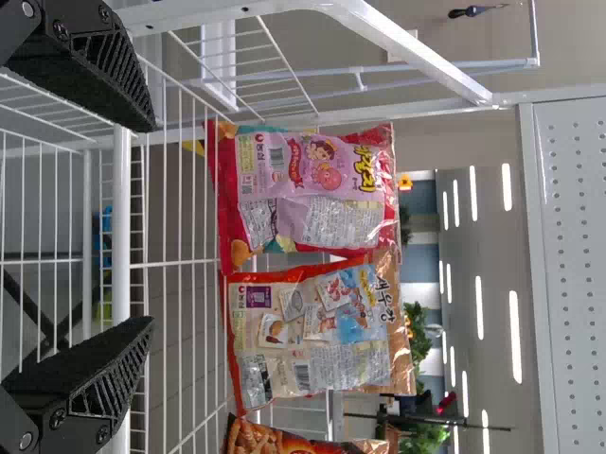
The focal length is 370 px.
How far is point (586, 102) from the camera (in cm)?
41.6
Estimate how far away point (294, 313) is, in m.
0.42
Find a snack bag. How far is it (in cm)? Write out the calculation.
Position in the image: (291, 347)
Edge pixels: (228, 347), (404, 320)
Span in pixels = √((404 − 228)² + (347 − 320)²) = 178 px
Actual span ≈ 19.8 cm
Distance from the camera = focal length × actual span / span in pixels = 370 × 19.8 / 178 = 41.2 cm
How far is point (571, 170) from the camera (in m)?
0.42
